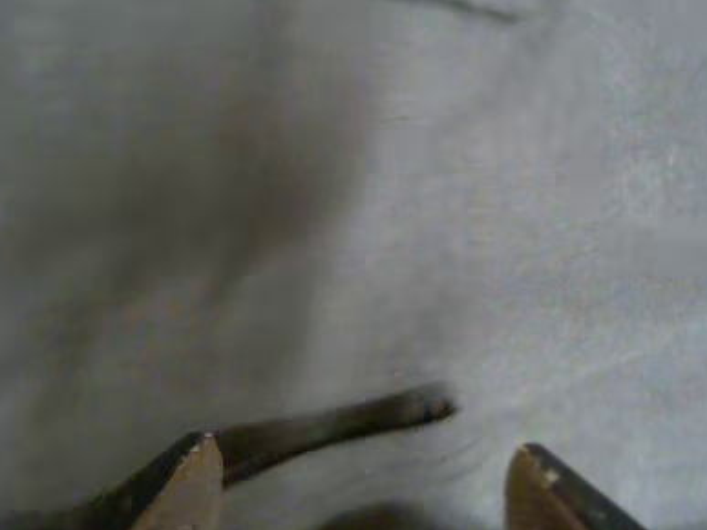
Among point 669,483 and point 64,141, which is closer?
point 64,141

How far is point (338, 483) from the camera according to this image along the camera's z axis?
163mm

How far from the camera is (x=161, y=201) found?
0.144m

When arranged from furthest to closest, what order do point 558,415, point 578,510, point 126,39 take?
point 558,415 → point 126,39 → point 578,510

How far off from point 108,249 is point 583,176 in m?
0.120

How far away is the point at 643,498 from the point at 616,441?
0.021 m

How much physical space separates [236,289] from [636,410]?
0.380 feet

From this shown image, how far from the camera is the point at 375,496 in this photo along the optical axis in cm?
16.4

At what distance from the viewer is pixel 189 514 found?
0.274ft

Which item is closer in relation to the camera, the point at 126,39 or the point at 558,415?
the point at 126,39

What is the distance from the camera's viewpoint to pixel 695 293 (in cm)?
16.0

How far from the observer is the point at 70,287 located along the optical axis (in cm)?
14.6

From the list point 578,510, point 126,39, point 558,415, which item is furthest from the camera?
point 558,415

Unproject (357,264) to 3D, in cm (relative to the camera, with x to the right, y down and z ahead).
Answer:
(0.1, 0.0, 15.1)

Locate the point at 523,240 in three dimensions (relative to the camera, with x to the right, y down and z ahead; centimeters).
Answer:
(4.4, -0.6, 15.3)

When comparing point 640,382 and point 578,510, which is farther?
point 640,382

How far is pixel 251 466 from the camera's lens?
160 mm

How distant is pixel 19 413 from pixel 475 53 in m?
0.145

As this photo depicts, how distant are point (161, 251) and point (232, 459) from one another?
5.8 centimetres

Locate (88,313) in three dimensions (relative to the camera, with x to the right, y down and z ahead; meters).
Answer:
(-0.065, 0.012, 0.148)

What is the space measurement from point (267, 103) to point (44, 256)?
0.065m

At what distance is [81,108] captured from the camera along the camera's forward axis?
0.138 metres

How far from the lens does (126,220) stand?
0.144 meters
